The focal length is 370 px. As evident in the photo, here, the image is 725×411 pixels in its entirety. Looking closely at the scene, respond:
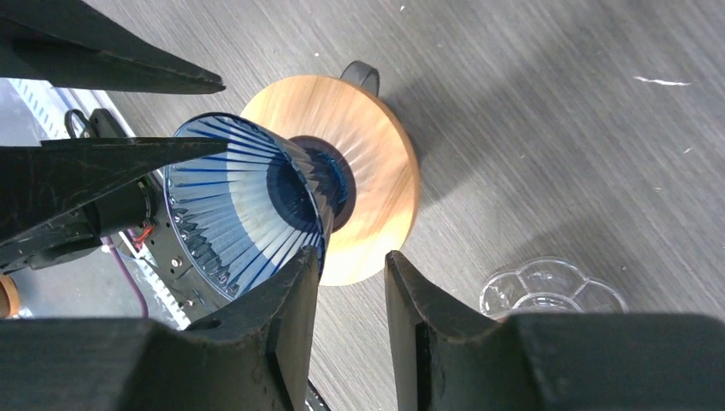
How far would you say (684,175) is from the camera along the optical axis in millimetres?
212

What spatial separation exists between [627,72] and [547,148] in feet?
0.190

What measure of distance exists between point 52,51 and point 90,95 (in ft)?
1.273

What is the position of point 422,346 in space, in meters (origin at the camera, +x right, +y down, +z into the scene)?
(0.012, 0.024, 0.066)

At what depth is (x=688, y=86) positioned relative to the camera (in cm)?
20.0

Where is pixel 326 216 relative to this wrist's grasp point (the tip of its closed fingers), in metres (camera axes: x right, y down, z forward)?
(-0.010, -0.016, 0.004)

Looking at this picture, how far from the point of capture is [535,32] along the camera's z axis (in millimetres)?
222

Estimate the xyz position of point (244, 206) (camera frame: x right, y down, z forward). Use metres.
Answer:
(-0.063, -0.002, 0.207)

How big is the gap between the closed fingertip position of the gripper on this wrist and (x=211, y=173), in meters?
0.087

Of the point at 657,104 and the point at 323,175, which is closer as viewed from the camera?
the point at 323,175

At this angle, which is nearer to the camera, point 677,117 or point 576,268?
point 677,117

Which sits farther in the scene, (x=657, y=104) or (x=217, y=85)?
(x=657, y=104)

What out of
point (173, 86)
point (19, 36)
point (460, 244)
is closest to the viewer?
point (19, 36)

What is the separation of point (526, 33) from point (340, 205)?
0.156m

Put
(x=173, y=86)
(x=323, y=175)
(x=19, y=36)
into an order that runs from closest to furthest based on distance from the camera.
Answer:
(x=19, y=36), (x=173, y=86), (x=323, y=175)

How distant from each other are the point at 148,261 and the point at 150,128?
15.7 cm

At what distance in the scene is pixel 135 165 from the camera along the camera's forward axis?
0.377ft

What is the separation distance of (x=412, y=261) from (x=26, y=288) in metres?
0.662

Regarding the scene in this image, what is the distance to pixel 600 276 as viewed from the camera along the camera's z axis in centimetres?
24.5

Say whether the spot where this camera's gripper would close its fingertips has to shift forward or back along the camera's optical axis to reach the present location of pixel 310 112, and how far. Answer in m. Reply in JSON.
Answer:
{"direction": "forward", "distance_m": 0.044}

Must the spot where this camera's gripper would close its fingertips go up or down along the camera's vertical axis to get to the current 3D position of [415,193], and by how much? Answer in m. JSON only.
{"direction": "up", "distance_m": 0.027}

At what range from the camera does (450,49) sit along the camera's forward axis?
0.802ft

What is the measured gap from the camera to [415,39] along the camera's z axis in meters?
0.252

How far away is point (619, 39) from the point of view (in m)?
0.207

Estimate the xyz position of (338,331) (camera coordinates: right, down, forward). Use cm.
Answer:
(-1.9, 11.6, 35.3)

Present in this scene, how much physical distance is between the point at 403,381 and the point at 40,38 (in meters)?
0.124

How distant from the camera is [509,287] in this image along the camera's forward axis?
0.882 ft
